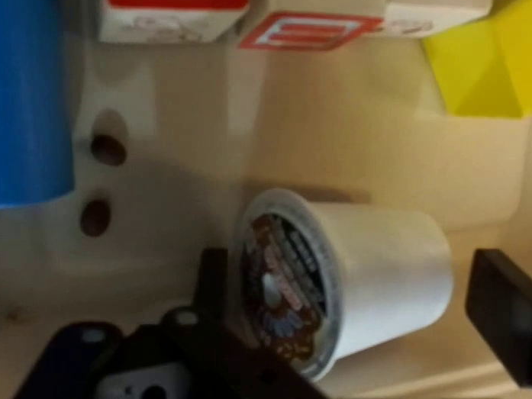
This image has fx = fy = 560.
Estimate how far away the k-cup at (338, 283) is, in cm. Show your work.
Physical size ≈ 4.2 cm
Edges: (322, 376), (352, 204)
Size in pixels = √((352 - 322)² + (376 - 204)²) = 175 px
Distance from the camera = focal length · physical size / size in pixels = 560 · 4.2 / 175 = 13.4 cm
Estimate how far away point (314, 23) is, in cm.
13.0
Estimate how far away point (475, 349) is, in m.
0.17
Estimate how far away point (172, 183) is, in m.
0.16
